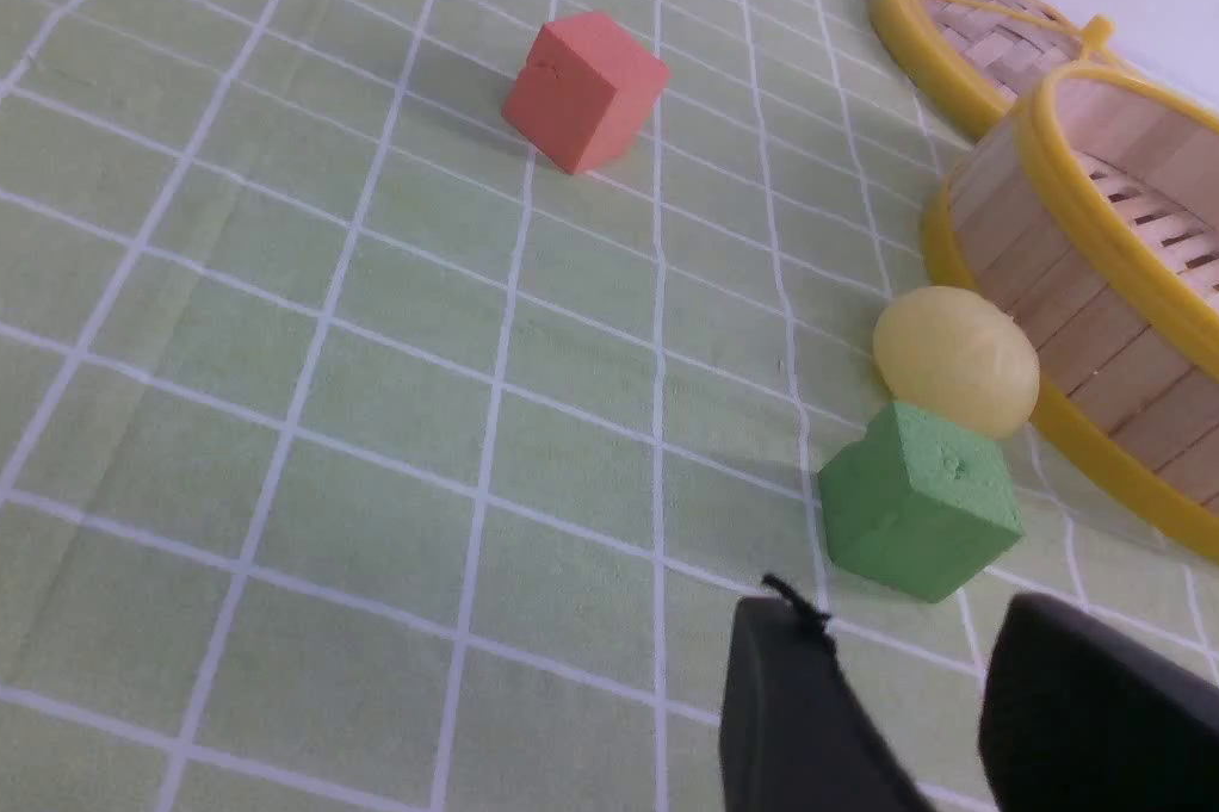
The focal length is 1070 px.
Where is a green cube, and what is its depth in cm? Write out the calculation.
Position in the image: (919, 500)
Endpoints: (884, 585), (956, 424)
Size in the image = sqrt((956 - 884)**2 + (585 - 424)**2) = 176 px
Real size ~ 4.7 cm
Depth = focal length * real size / size in the image = 1070 * 4.7 / 176 = 28.6 cm
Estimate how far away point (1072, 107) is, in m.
0.46
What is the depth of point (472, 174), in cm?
33.4
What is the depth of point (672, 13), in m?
0.48
